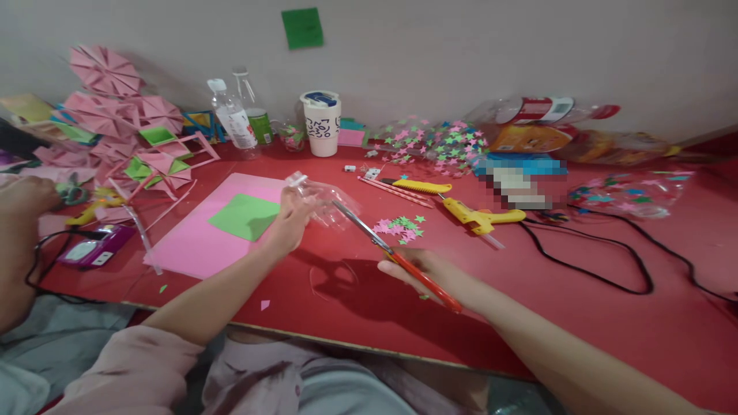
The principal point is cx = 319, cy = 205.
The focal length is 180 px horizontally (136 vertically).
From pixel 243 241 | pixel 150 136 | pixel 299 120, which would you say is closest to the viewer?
pixel 243 241

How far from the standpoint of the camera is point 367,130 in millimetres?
513

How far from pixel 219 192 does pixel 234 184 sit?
0.045m

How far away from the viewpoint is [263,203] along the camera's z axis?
0.409m

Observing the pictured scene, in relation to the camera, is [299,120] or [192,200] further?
[299,120]

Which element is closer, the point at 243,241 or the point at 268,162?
the point at 243,241

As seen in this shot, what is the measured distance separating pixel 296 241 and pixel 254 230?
0.149 metres

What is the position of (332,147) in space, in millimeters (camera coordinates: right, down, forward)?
(35, -207, 486)

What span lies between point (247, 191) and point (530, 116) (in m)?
0.638

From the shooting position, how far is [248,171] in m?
0.486

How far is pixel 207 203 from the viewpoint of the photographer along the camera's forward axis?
41.3 centimetres

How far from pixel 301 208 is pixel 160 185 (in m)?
0.393

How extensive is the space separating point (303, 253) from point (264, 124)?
1.397 ft

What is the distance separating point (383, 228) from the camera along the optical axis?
34.7 cm

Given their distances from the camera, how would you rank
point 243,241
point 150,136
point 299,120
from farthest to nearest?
point 299,120 → point 150,136 → point 243,241

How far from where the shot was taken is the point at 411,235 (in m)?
0.337

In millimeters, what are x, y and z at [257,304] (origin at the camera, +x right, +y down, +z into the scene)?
(-93, 194, 273)

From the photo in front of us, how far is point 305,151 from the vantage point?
0.541 meters

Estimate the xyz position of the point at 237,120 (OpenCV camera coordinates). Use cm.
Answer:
(-18.0, -25.1, 40.5)

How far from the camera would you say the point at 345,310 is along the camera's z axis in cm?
26.2

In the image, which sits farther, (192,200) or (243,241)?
(192,200)

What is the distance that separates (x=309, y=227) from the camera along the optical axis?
1.200ft

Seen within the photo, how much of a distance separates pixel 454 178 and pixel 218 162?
2.032ft
